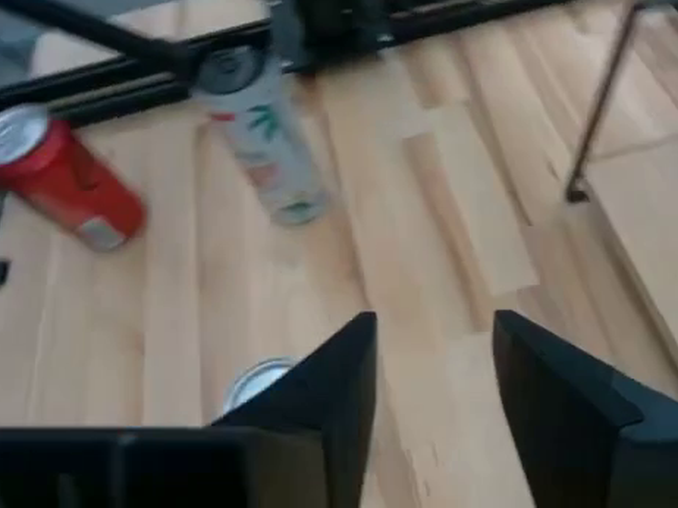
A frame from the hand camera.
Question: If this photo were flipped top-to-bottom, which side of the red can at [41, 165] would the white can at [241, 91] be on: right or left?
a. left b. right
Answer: b. right

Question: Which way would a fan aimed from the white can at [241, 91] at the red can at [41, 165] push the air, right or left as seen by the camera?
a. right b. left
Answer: b. left

